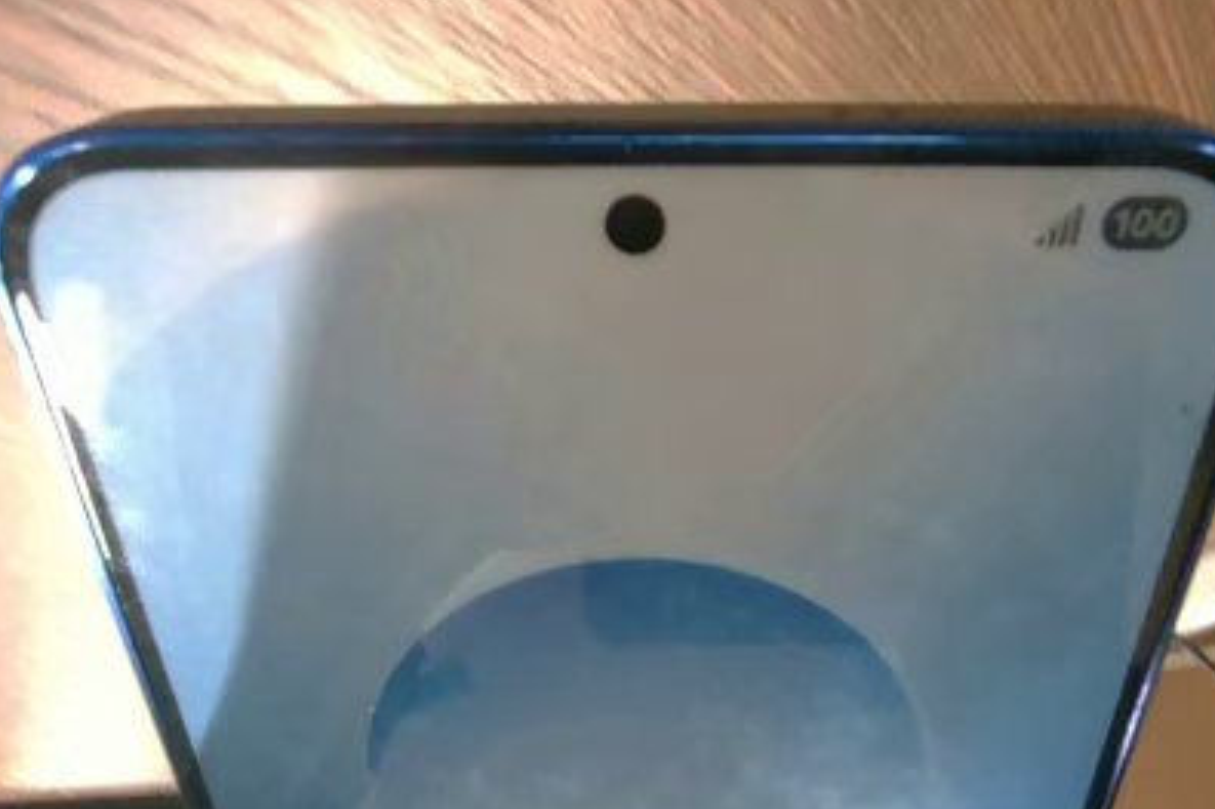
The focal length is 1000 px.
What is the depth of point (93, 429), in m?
0.07
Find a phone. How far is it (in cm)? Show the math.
Position in the image: (647, 441)
Edges: (115, 599), (1179, 599)
Apparent size = 1179 − 115 = 1064 px
Actual size ≈ 7.8 cm
Distance = focal length × actual size ÷ apparent size = 1000 × 7.8 ÷ 1064 = 7.3 cm
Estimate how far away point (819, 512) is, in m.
0.07
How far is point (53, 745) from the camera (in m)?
0.33
